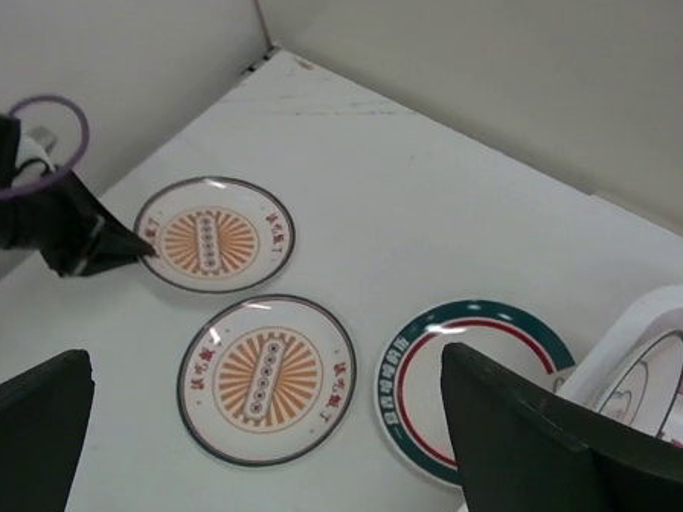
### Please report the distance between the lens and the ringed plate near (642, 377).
422 mm

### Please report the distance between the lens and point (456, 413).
137 mm

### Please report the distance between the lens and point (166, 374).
604 mm

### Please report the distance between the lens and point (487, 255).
628 mm

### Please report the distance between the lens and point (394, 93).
781 mm

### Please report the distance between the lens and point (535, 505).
94 mm

